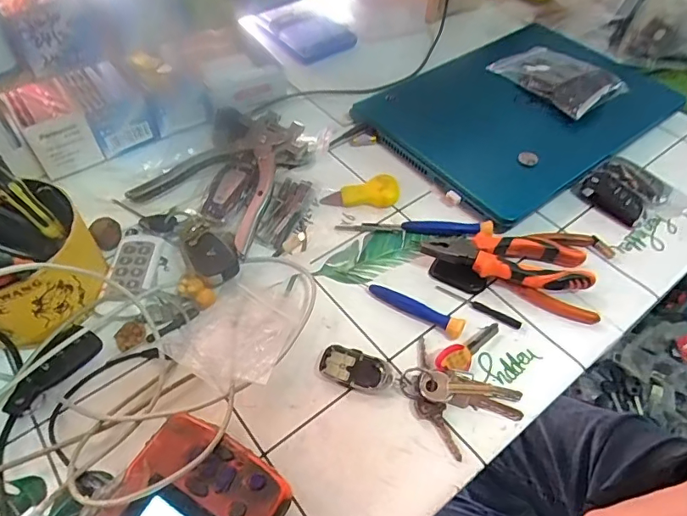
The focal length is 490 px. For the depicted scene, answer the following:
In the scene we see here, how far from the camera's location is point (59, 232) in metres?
0.388

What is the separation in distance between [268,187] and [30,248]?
21.1 centimetres

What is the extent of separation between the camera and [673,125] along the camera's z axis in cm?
57.6

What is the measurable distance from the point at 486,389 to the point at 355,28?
0.584 meters

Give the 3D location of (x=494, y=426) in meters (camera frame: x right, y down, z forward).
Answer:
(0.113, 0.126, 0.365)

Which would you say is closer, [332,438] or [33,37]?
[332,438]

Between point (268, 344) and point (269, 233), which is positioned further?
point (269, 233)

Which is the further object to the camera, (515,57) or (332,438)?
(515,57)

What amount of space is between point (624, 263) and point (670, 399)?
2.516 ft

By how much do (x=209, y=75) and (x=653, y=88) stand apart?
0.570 m

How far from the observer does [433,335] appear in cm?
40.6

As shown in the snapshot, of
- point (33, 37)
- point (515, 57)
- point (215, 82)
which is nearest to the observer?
point (33, 37)

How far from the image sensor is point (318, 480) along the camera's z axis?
34.0 centimetres

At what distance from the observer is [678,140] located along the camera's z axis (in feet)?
1.884

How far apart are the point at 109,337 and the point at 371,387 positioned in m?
0.217

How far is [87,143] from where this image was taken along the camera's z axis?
50.1 centimetres

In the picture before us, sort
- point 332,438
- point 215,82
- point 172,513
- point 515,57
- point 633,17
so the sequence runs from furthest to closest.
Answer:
point 633,17
point 515,57
point 215,82
point 332,438
point 172,513

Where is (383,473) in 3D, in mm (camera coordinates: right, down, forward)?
(28, 152, 343)

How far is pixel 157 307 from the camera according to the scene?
41.3 centimetres

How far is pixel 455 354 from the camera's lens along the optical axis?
385 millimetres

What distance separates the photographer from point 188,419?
328 mm

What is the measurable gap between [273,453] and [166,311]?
5.94 inches

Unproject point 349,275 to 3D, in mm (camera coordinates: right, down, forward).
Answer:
(5, 16, 446)
